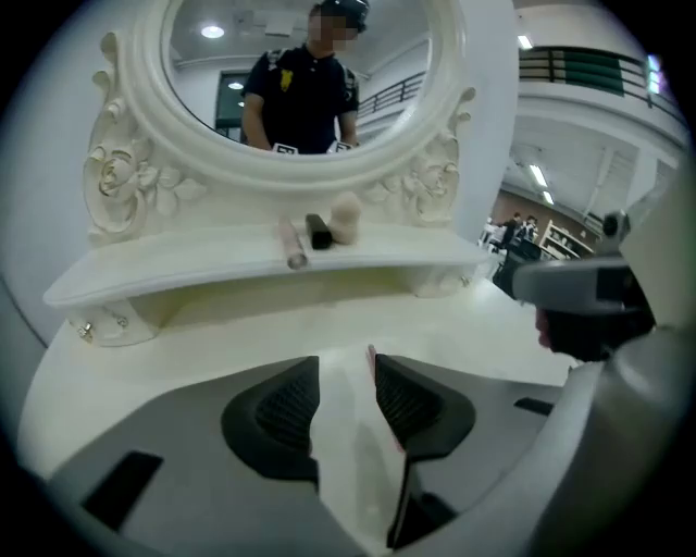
Is pixel (x=491, y=326) nearer the camera than pixel (x=481, y=178) is? True or false?
True.
Give the pixel coordinates of the beige puff. Answer "unknown" if you can't see it.
(x=346, y=217)
